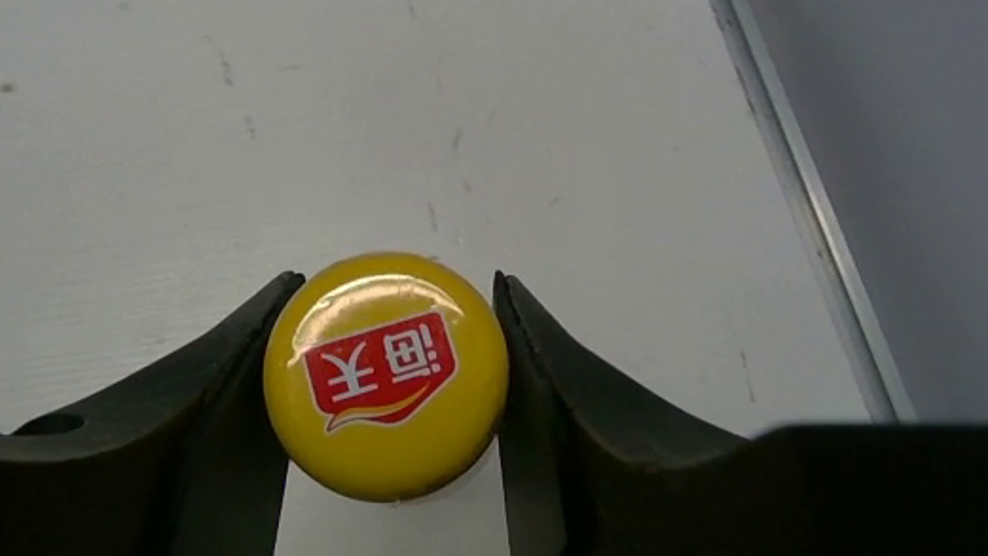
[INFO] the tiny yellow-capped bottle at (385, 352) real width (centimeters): 3.5
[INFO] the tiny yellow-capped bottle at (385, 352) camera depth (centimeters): 10.4
